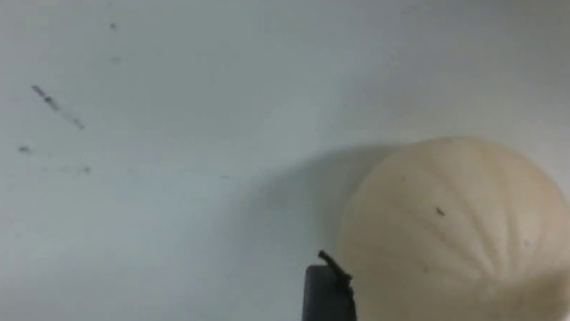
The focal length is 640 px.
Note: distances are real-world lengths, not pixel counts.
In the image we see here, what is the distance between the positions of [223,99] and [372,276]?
0.177 ft

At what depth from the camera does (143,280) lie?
0.16m

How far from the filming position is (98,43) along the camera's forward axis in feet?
0.48

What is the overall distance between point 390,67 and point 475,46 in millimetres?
22

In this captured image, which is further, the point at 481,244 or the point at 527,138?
the point at 527,138

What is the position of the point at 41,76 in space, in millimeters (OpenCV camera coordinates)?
(-57, -20, 147)

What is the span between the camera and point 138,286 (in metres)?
0.16

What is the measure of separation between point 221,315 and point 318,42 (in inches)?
2.85

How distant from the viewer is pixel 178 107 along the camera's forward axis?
0.15 meters

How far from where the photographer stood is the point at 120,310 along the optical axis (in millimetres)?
158

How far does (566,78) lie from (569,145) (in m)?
0.02

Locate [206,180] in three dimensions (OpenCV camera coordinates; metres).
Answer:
(-0.019, 0.005, 0.156)

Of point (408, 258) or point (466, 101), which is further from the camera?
point (466, 101)

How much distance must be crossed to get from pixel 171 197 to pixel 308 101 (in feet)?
0.13

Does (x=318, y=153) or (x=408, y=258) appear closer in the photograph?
(x=408, y=258)

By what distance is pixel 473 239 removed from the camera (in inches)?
5.38

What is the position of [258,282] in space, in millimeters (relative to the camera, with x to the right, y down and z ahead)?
(-7, 31, 162)

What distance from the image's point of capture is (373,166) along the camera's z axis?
161 millimetres

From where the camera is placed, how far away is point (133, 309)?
0.16m

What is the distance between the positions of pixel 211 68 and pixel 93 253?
0.05m

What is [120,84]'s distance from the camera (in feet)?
0.49
